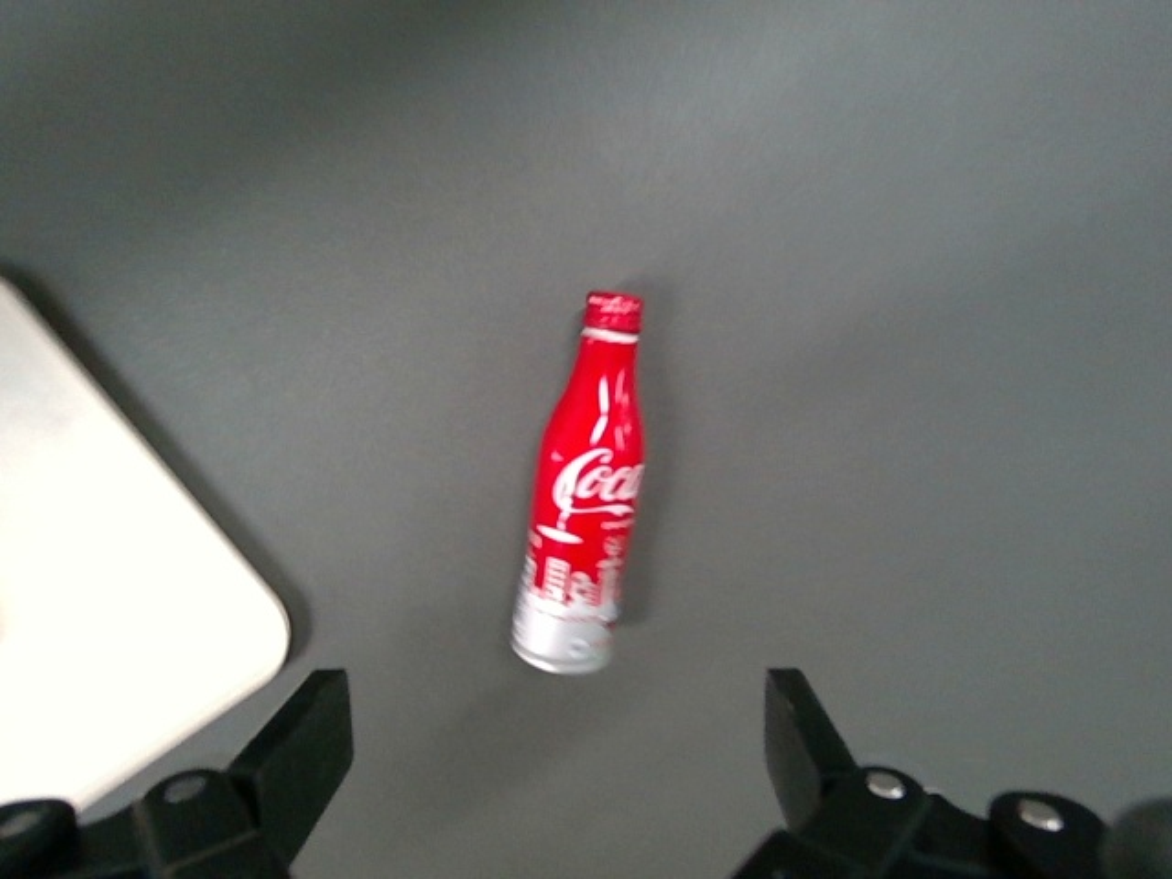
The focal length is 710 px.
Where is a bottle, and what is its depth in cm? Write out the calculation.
Location: (592, 444)
Edge pixels: (554, 670), (621, 294)
Apparent size = sqrt((621 - 554)**2 + (670 - 294)**2) = 382 px
Actual size ~ 18.5 cm
Depth = focal length * actual size / apparent size = 710 * 18.5 / 382 = 34.4 cm
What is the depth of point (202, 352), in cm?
36.2
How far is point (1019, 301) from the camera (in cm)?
37.0
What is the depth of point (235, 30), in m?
0.335
